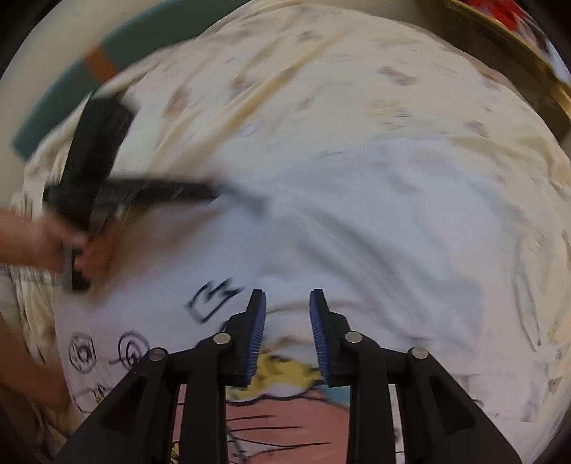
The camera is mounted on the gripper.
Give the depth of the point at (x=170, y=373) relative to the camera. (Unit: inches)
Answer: 2.3 inches.
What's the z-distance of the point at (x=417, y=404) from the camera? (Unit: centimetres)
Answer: 4.4 centimetres.
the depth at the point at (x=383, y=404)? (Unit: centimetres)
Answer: 4.4 centimetres.
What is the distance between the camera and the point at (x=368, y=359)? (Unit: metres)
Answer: 0.064 metres.
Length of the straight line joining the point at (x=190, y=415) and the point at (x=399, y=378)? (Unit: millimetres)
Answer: 72 millimetres.
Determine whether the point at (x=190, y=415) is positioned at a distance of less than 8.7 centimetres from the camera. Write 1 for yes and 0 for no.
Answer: 1
